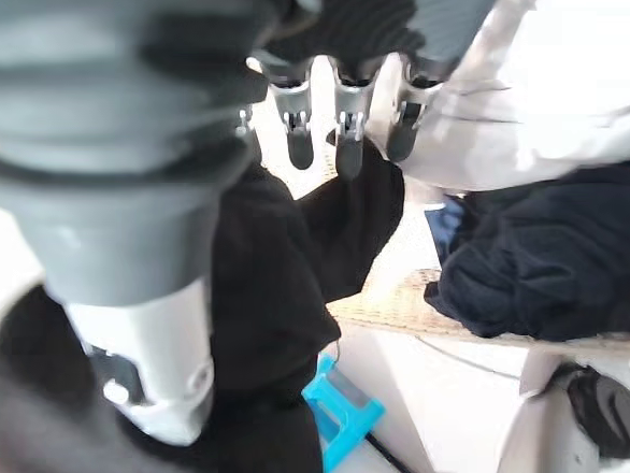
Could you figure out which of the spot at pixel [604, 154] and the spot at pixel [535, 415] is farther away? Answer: The spot at pixel [535, 415]
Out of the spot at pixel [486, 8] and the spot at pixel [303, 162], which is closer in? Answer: The spot at pixel [486, 8]
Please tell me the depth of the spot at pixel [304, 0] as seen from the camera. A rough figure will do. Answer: 6 cm
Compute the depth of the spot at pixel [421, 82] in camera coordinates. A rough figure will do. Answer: 11 cm
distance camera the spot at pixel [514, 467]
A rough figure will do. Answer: 29 cm
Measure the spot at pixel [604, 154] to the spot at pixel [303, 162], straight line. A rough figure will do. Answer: 21 cm
